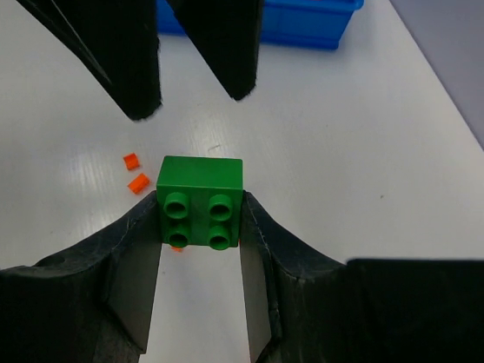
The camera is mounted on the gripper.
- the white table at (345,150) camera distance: 42 cm.
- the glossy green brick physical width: 3 cm.
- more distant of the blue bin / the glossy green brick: The blue bin.
